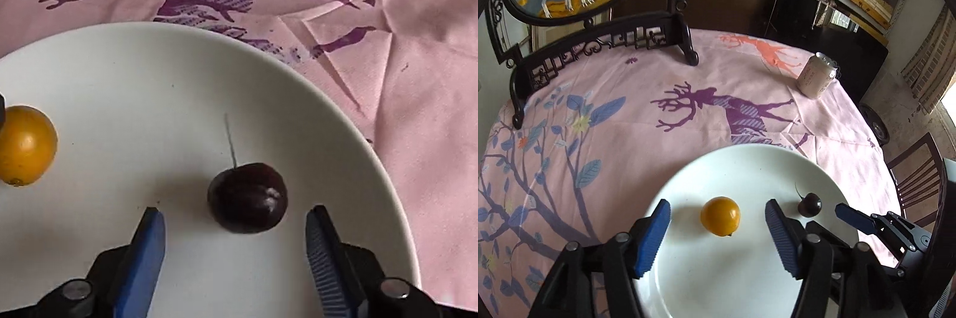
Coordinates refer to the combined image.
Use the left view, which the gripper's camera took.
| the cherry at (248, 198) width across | 3.1 centimeters |
